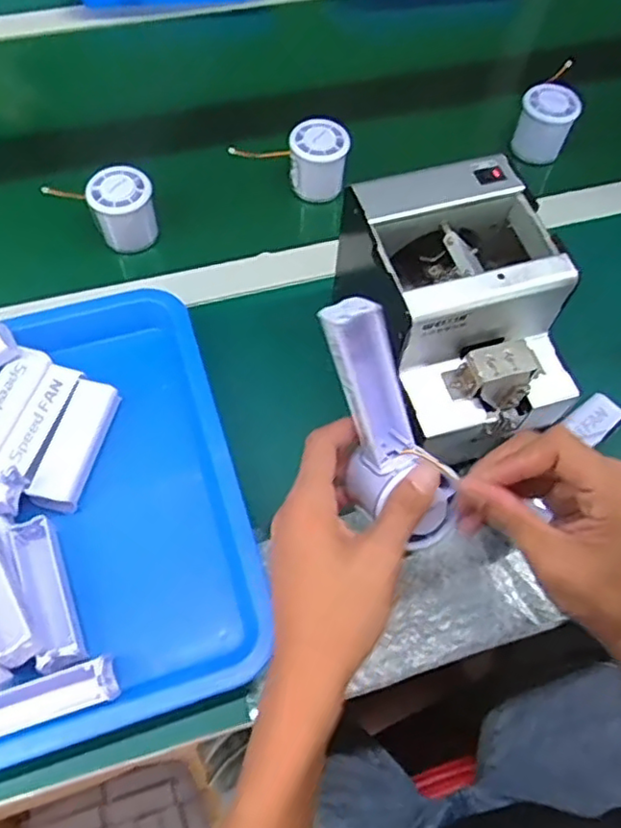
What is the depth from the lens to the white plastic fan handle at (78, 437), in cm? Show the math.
Edges: (107, 384), (45, 509)
Actual size parallel to the image plane ≈ 10.7 cm
Apparent size = √((107 - 45)² + (509 - 384)²) = 140 px
Focal length ≈ 640 px
Distance from the camera = focal length · actual size / apparent size = 640 · 10.7 / 140 = 48.9 cm
